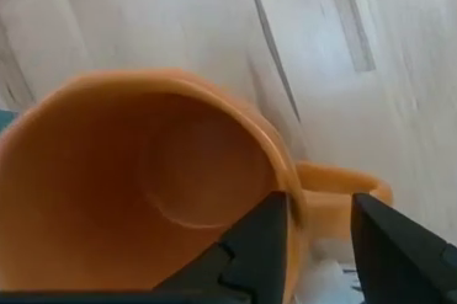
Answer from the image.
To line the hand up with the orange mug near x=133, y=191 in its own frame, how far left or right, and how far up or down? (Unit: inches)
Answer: left 3.1in and down 1.1in
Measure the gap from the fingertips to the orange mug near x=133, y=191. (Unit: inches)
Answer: 4.2in
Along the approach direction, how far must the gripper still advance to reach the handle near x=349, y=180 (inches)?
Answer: 1.5in
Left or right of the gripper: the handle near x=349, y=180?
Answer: right
